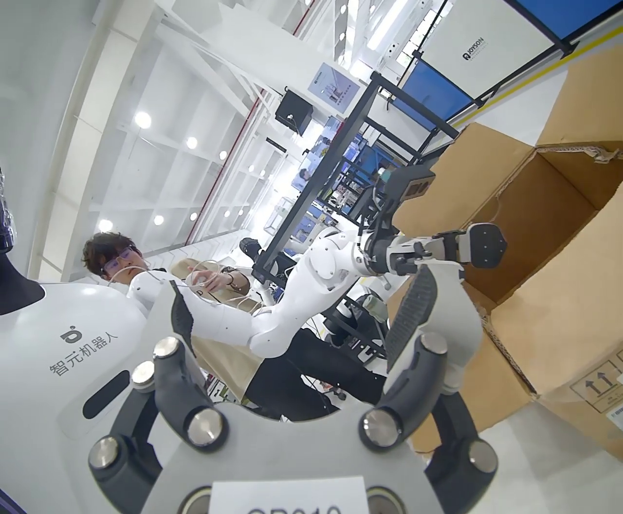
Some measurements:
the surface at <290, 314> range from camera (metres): 0.52
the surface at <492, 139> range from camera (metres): 0.37
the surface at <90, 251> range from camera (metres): 1.05
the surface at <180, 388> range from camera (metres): 0.07
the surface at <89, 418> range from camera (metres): 0.24
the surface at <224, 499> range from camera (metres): 0.04
